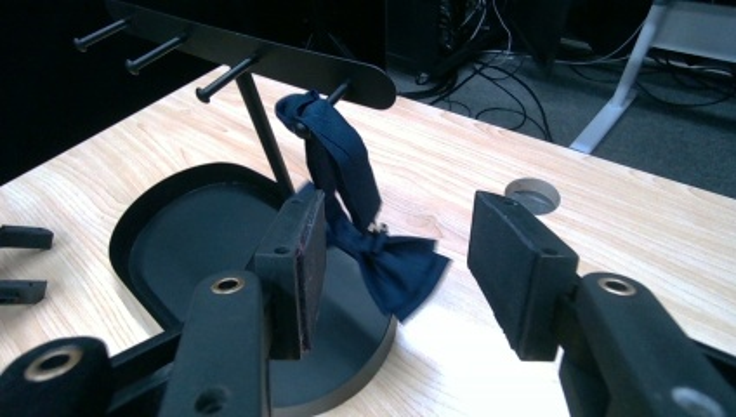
I need to know which of pixel column 622, row 25 and pixel column 563, row 200 is farther from the camera. -> pixel column 622, row 25
If you stretched a string from pixel column 40, row 98 straight to pixel column 285, row 301, how long would it be (meters)? -> 0.740
How distant is pixel column 622, row 25 from pixel column 563, row 200 (meters)? -> 1.690
Compute the depth of pixel column 358, row 364 in camera coordinates. In meters, please. -> 0.268
